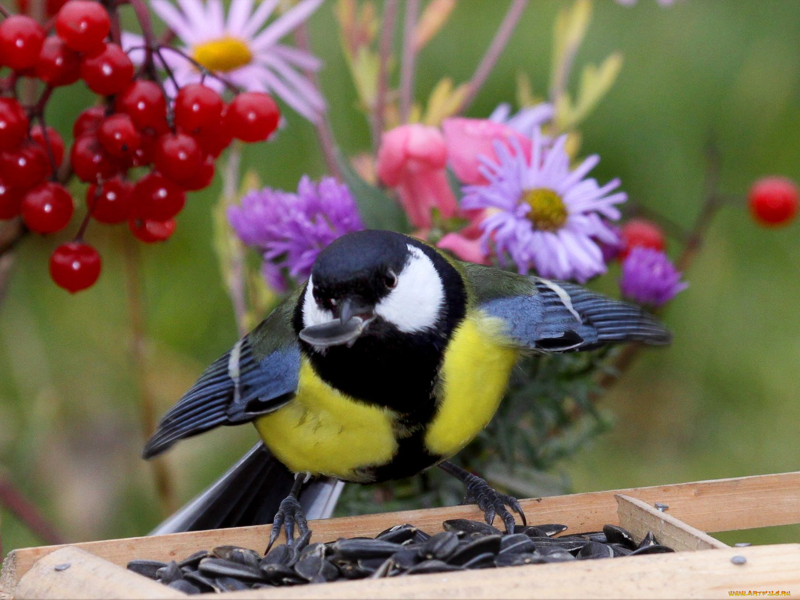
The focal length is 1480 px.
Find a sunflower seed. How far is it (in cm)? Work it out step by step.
Pixel: (364, 548)
Edge pixels: (334, 549), (402, 547)
Span in the image = √((402 - 334)² + (549 - 547)²) = 68 px
Actual span ≈ 1.6 cm
Depth = focal length · actual span / span in the image = 1480 · 1.6 / 68 = 34.8 cm
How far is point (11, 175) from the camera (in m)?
0.35
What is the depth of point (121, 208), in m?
0.37
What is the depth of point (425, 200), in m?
0.43
